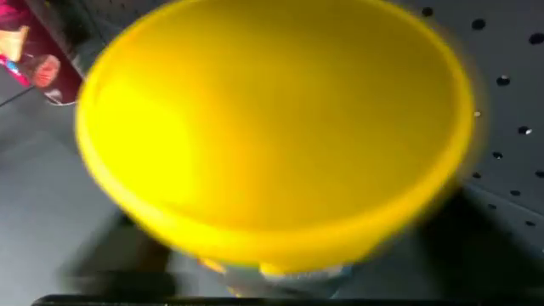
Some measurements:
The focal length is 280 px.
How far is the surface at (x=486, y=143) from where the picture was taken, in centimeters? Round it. Somewhere near 19 cm.
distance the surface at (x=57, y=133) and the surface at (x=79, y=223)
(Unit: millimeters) Straight line: 136 mm.
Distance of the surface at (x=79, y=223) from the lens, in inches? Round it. It's roughly 10 in from the lens.
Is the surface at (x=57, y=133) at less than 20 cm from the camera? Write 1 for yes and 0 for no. 0
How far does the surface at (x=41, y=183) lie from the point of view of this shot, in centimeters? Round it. The depth is 29 cm.
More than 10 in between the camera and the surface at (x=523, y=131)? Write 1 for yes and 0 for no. 0
